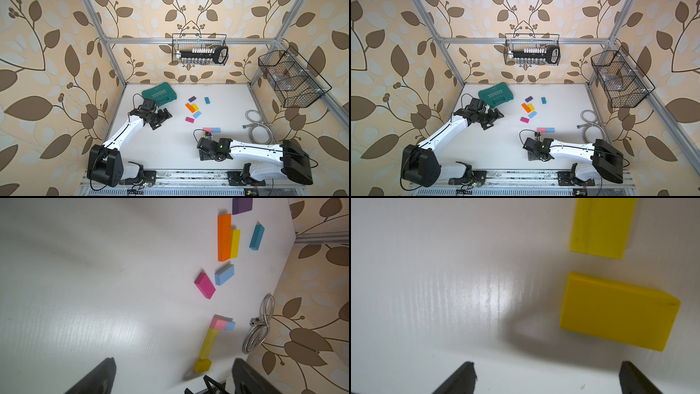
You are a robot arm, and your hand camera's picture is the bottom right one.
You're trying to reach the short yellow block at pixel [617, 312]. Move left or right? Right
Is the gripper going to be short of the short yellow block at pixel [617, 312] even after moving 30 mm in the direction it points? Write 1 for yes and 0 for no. 0
